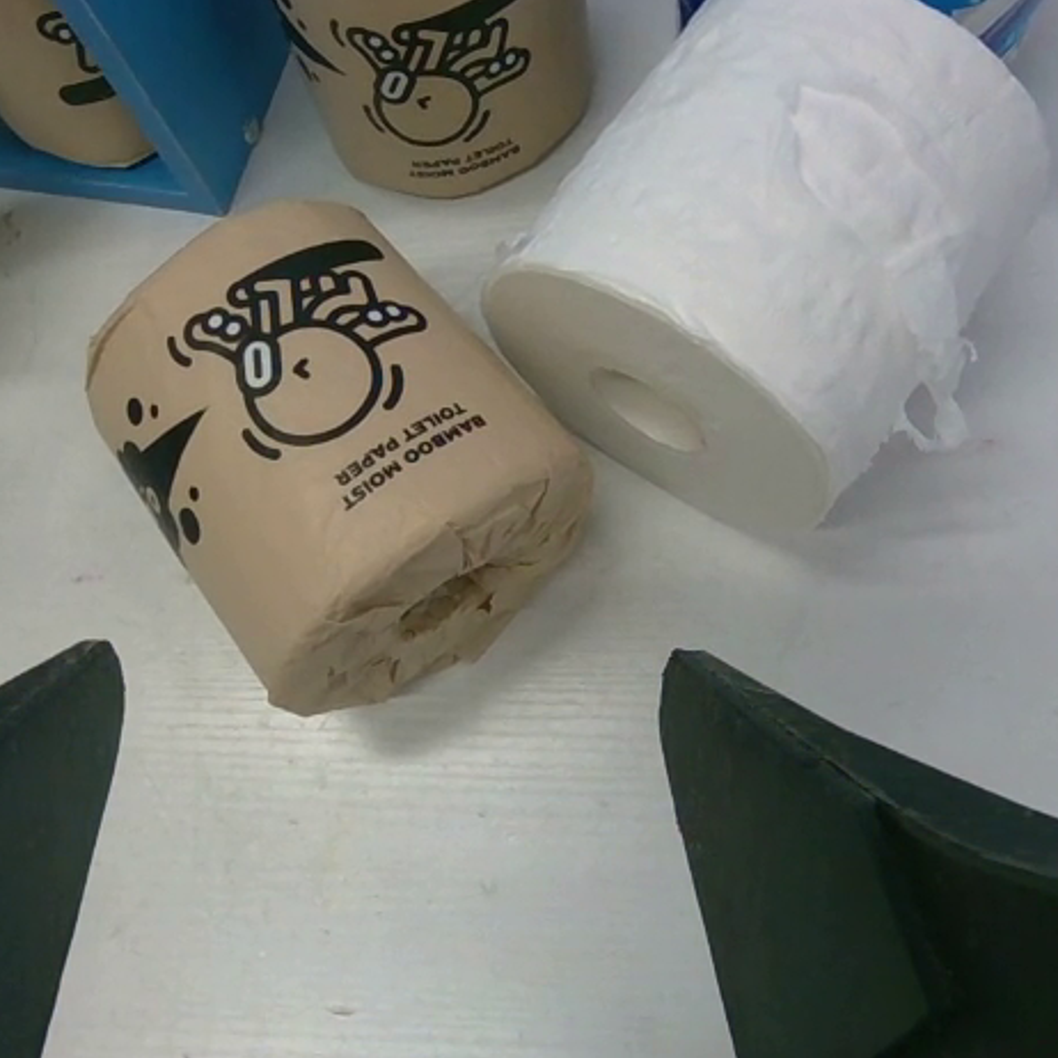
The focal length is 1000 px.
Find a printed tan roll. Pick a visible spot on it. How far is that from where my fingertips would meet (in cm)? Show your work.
Where the fingertips would meet: at (386, 665), depth ≈ 14.9 cm
Printed tan roll: at (356, 475), depth ≈ 23.6 cm
Ahead = object depth - fingertip depth = 23.6 - 14.9 = 8.7 cm
Right of the fingertips ≈ -0.9 cm
Down from the fingertips ≈ -3.4 cm
Straight-line distance = √(ahead² + right² + down²) = √(8.7² + (-0.9)² + (-3.4)²) = 9.4 cm
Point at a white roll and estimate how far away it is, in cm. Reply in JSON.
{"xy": [747, 271], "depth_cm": 22.0}
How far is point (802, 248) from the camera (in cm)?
22.1
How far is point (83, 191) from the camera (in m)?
0.406
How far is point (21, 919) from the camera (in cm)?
11.0
